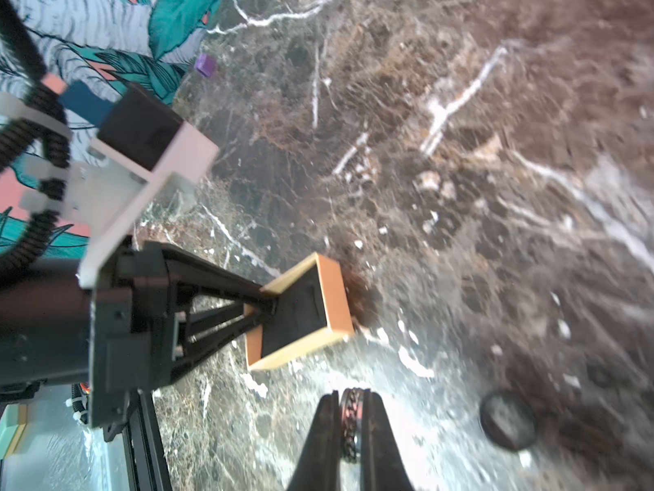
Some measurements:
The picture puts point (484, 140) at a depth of 0.154m.
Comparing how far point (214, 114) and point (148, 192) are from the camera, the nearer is point (148, 192).
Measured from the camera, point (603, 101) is 0.124m away.
